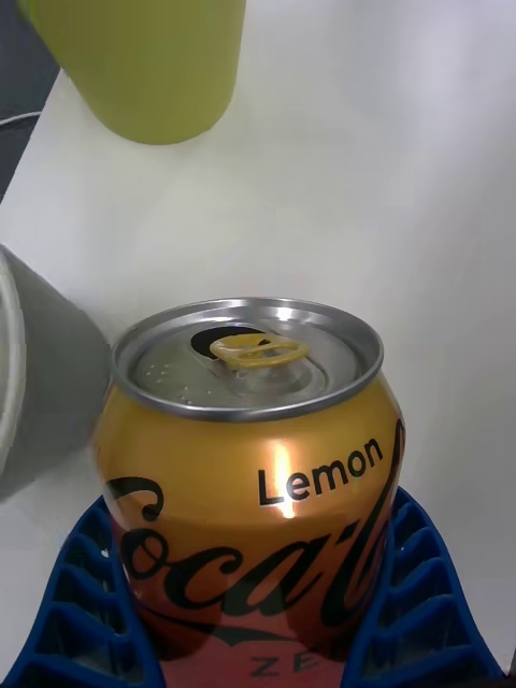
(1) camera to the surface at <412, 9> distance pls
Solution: 458 millimetres
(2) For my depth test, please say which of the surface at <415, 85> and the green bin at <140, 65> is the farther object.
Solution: the surface at <415, 85>
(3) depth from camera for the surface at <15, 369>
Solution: 169 millimetres
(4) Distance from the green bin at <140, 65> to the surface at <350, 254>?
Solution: 244 millimetres
